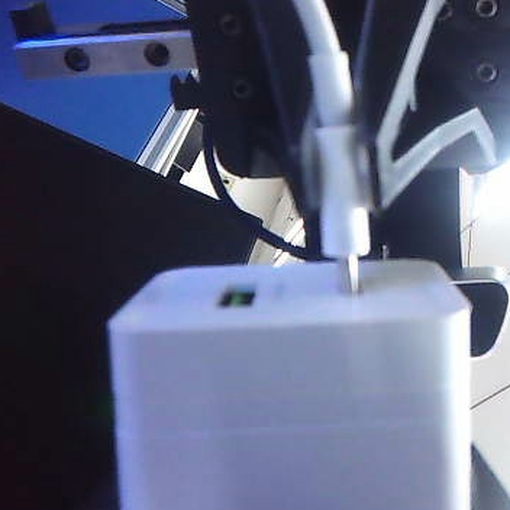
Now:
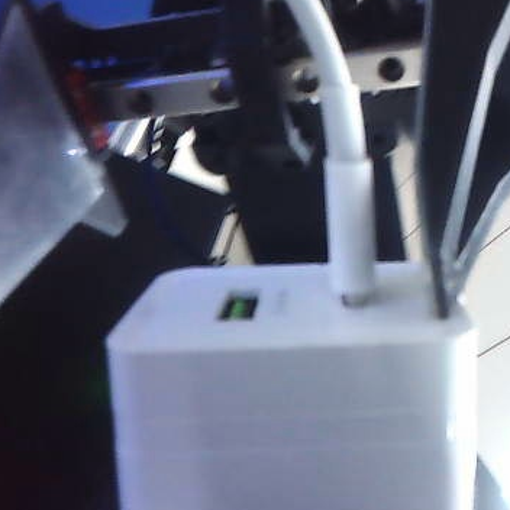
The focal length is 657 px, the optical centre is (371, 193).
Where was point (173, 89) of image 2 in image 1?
moved
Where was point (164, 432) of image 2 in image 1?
moved
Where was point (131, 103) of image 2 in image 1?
moved
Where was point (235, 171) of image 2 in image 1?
moved
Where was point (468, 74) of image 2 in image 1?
moved
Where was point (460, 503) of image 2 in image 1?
moved
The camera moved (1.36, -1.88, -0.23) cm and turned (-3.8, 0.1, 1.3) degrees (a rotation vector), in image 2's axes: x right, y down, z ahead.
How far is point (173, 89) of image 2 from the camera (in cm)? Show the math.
Same point in image 1: it moved, so can't triangulate
Depth by eye ≈ 16.3 cm
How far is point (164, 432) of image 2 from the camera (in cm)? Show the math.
Same point in image 1: it moved, so can't triangulate
Depth by eye ≈ 7.5 cm
